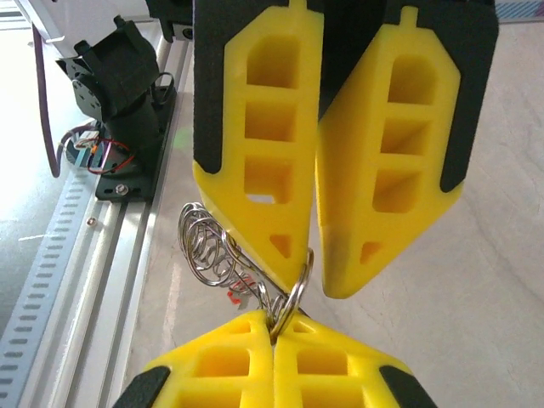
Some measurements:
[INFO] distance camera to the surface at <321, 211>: 11 centimetres
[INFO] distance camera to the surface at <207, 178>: 7 centimetres
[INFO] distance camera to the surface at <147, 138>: 41 centimetres
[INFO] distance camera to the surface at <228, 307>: 32 centimetres
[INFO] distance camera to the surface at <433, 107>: 7 centimetres
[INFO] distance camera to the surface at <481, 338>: 29 centimetres
